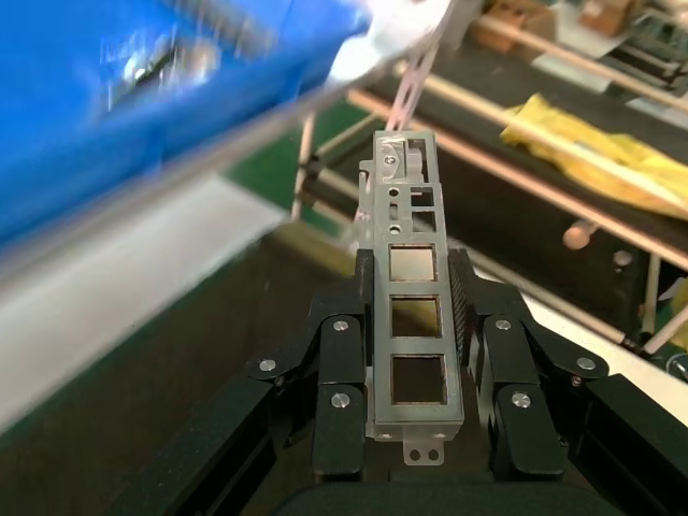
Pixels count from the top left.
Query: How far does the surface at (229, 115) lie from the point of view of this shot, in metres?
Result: 0.277 metres
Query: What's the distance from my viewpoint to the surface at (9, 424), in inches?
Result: 16.2 inches
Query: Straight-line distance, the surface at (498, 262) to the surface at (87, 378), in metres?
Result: 1.104 metres
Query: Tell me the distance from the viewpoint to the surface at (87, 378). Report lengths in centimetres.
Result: 44.0 centimetres
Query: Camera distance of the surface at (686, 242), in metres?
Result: 0.969 metres
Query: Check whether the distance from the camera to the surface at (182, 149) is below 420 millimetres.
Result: yes
